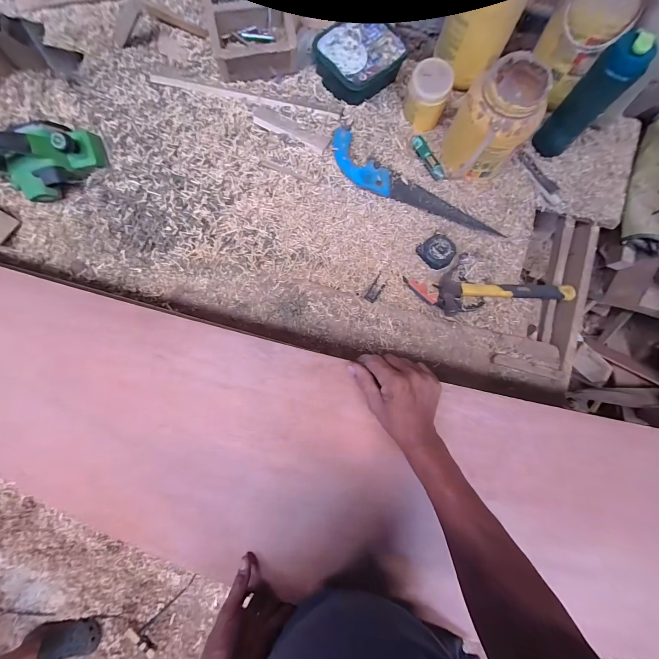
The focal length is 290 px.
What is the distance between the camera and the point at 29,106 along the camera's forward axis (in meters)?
0.70

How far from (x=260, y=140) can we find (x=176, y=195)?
24.0 centimetres

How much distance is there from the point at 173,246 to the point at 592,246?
1.05m

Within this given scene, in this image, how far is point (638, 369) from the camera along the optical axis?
1.15 metres

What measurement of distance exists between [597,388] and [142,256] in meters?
1.65

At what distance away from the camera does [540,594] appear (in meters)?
0.29

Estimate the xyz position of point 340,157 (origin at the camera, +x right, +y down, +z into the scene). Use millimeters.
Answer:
(25, -396, 666)

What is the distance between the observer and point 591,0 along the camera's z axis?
1.961 ft

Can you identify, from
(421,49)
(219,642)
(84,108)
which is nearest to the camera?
(219,642)

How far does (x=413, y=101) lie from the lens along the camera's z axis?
2.170 feet

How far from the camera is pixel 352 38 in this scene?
669 mm

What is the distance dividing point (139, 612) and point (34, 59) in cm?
233.1

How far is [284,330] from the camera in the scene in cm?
67.8

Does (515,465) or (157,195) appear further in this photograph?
(157,195)

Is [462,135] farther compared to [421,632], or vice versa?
[462,135]

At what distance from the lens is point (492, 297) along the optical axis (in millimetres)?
710

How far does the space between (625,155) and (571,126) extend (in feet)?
0.73

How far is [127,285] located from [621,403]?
1.73m

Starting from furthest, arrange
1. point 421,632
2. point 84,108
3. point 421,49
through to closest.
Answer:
point 421,49, point 84,108, point 421,632

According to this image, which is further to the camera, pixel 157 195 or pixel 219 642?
pixel 157 195

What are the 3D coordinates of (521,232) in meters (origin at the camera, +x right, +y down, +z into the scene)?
(0.493, -0.250, 0.742)

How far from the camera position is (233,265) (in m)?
0.71

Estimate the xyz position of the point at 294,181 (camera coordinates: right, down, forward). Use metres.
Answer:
(-0.084, -0.356, 0.692)
